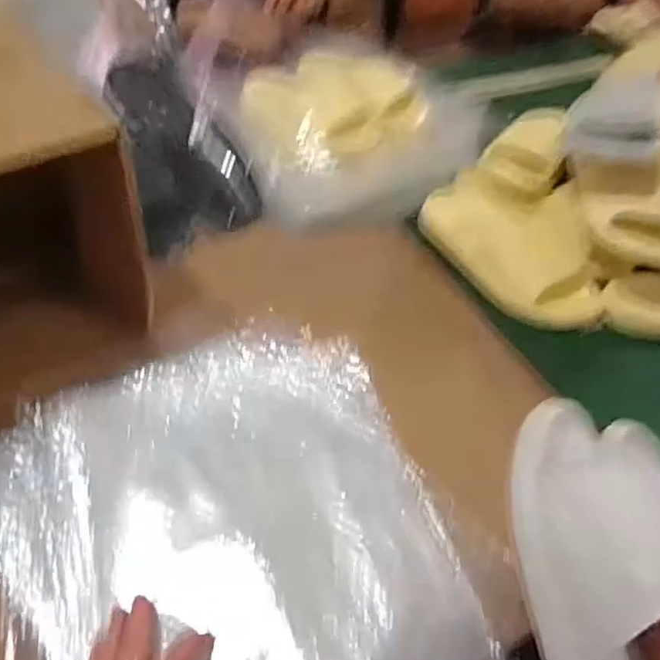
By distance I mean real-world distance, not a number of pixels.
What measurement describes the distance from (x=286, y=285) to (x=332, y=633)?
1.571ft

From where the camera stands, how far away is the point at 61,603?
45.7 cm

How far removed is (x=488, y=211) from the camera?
2.754ft

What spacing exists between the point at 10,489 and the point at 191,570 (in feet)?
0.579

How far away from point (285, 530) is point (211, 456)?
10.5 centimetres

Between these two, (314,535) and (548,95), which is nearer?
(314,535)

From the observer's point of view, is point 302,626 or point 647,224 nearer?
point 302,626

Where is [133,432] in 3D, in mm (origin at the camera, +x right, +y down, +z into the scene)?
(-186, 99, 563)

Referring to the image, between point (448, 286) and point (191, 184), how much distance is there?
0.354 m

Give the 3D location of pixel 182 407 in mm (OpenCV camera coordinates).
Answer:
(-147, 79, 596)

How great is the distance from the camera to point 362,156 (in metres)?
0.909

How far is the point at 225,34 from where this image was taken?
102.6 cm

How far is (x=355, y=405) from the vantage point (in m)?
0.609

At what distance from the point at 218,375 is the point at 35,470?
0.636 feet

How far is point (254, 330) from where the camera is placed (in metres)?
0.670

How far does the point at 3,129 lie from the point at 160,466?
0.317 meters

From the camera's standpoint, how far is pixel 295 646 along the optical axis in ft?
1.479

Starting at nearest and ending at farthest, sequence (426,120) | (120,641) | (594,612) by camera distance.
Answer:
(594,612) < (120,641) < (426,120)

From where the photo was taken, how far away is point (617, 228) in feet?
2.415

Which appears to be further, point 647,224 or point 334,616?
point 647,224

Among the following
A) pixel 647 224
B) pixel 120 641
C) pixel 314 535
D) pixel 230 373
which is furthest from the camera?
pixel 647 224

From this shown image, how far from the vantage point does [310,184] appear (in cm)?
87.7

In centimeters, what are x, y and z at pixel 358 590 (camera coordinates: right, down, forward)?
(2.3, 21.8, 48.3)
